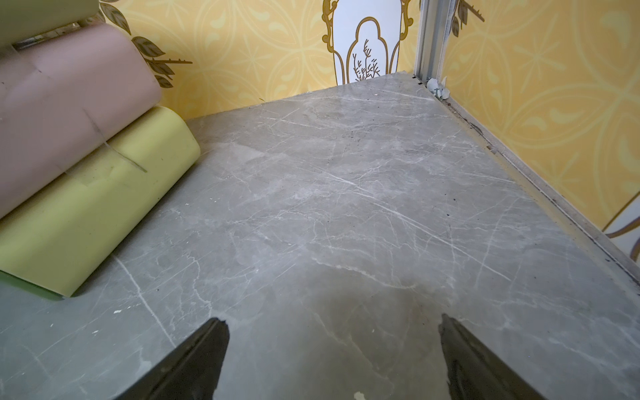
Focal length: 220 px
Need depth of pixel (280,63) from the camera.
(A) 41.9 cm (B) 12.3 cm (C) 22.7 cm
A
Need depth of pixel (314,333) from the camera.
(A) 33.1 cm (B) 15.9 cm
B
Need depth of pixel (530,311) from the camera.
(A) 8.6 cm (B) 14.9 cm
B
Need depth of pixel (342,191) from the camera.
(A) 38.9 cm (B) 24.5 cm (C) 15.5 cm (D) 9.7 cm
B
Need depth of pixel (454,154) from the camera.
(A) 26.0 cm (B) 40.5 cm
A
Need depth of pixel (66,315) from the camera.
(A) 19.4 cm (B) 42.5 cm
A
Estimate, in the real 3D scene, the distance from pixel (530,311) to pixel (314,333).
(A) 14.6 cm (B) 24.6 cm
A
